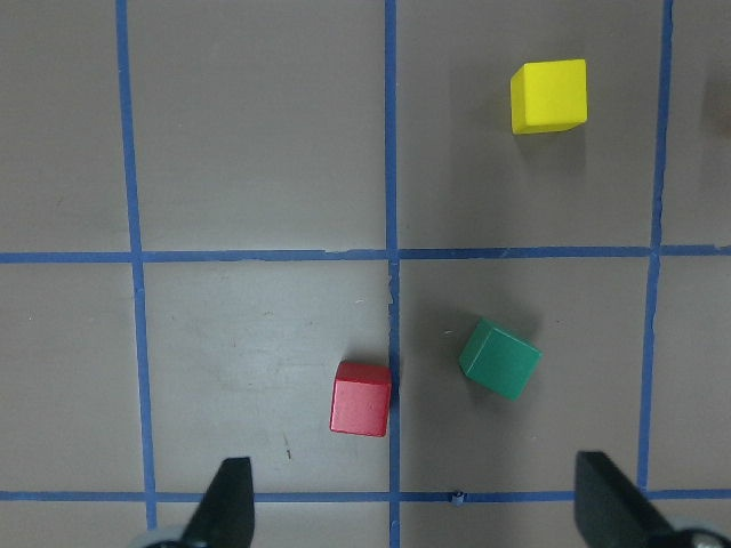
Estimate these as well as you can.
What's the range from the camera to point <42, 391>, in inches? It's about 20.1 in away.
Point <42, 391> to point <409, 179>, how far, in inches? I get 15.9 in.
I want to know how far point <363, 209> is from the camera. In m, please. Close to 0.485 m.
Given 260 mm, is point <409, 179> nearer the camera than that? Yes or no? no
